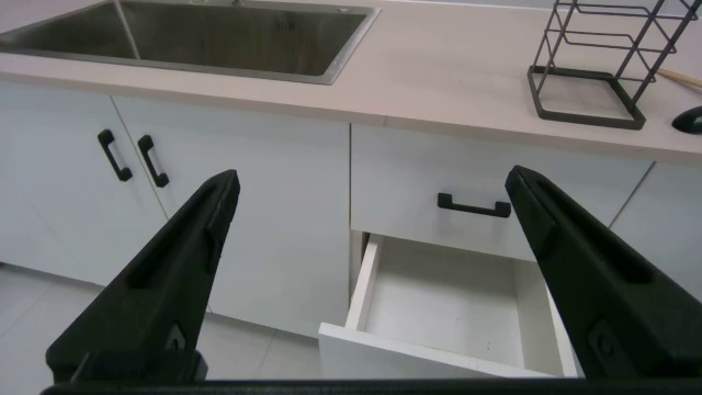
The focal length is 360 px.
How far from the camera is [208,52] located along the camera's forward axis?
935 millimetres

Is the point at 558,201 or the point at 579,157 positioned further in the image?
the point at 579,157

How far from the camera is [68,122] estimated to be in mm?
623

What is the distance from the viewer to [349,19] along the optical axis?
0.806 metres

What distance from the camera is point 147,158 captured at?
604 millimetres

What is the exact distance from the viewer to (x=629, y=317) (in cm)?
7.5

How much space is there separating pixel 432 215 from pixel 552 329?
0.255 meters

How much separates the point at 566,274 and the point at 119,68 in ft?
2.231

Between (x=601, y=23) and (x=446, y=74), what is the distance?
0.523m

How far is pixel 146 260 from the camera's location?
86mm

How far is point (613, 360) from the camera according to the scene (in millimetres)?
80

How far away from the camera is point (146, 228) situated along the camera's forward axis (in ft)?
2.544

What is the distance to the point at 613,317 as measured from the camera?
3.13 inches

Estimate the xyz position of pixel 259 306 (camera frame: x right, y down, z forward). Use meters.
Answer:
(-0.218, 0.252, 0.871)

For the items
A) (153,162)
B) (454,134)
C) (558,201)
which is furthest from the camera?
(153,162)

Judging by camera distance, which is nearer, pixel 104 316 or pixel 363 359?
pixel 104 316

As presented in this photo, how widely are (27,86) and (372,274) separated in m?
0.650

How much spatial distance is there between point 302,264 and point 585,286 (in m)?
0.664

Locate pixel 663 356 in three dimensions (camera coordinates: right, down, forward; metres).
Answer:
(0.057, 0.028, 0.066)

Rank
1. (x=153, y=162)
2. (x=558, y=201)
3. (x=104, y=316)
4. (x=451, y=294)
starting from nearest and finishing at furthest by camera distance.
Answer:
(x=104, y=316), (x=558, y=201), (x=153, y=162), (x=451, y=294)

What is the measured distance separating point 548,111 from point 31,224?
1.123 meters

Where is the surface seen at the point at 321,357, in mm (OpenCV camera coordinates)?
(-42, 233, 542)

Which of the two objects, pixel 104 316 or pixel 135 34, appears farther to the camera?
pixel 135 34
